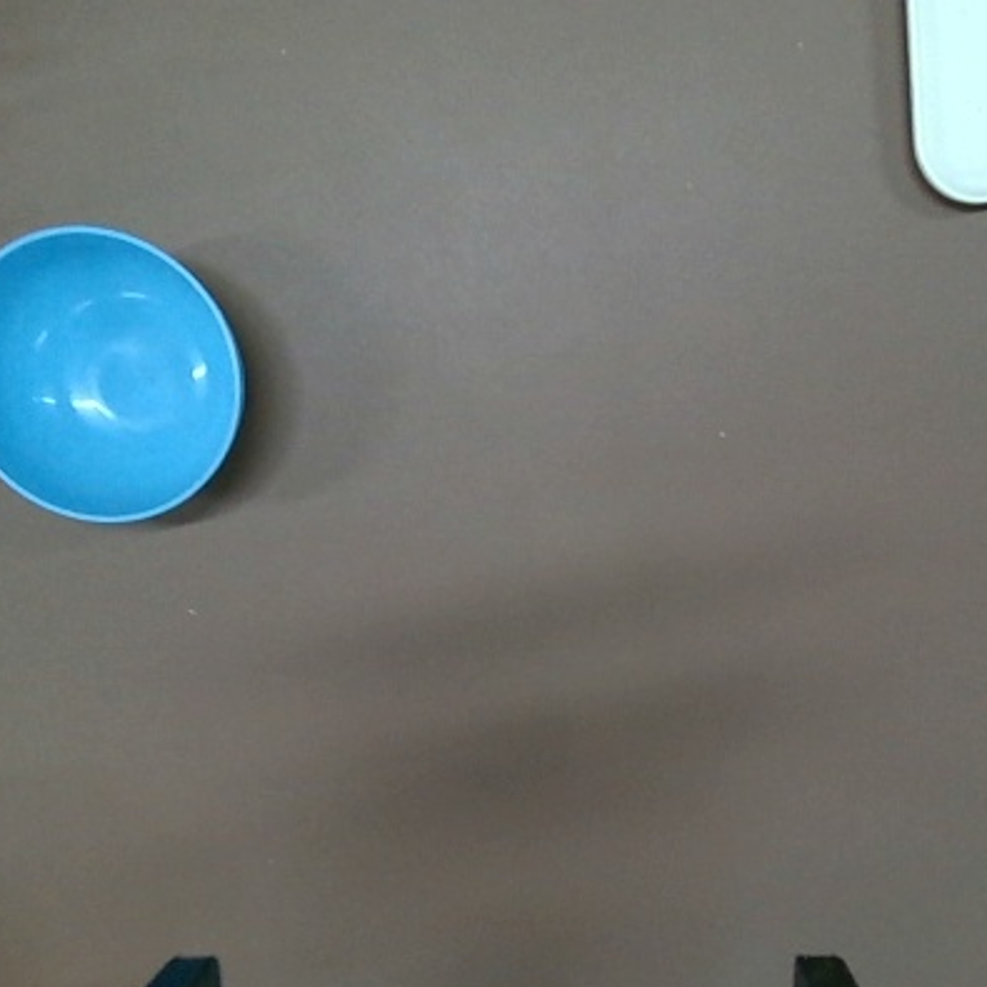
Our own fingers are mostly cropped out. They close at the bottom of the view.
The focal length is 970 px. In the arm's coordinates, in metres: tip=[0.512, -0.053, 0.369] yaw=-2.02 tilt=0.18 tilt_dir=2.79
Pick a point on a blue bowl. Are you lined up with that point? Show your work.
Blue bowl: at (96, 373)
Where the gripper would land: (539, 544)
Offset right in the picture ≈ -0.224 m
Offset up in the picture ≈ 0.098 m
Picture right, in the arm's axes = (cos(yaw), sin(yaw)) = (cos(-2.02), sin(-2.02)) = (-0.434, -0.901)
Picture up, in the arm's axes = (-sin(yaw), cos(yaw)) = (0.901, -0.434)
Move = offset right · picture right + offset up · picture up = -0.224 · (-0.434, -0.901) + 0.098 · (0.901, -0.434) = (0.186, 0.159) m
Target = tip + move = (0.512, -0.053) + (0.186, 0.159) = (0.698, 0.106) m
Length of the move = √(0.186² + 0.159²) = 0.245 m
Lined up (within 0.02 m)? 0.245 ≥ 0.02, so no
